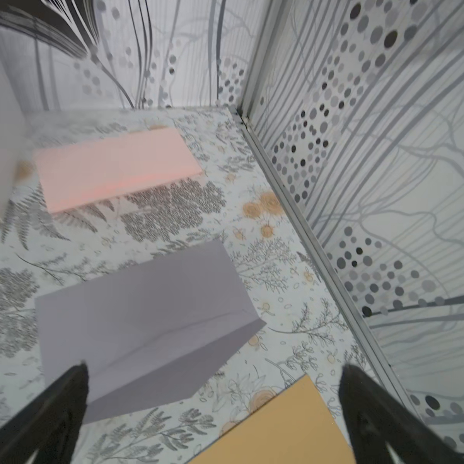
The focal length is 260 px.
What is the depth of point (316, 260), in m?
0.387
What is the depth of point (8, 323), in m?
0.254
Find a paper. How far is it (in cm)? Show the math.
Position in the image: (98, 169)
Edges: (41, 183), (186, 146)
Size in the image = √((186 − 41)² + (183 − 146)²) = 150 px
Real size ≈ 21.7 cm
Distance = focal length × real size ÷ size in the image = 260 × 21.7 ÷ 150 = 37.6 cm
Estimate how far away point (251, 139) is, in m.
0.512
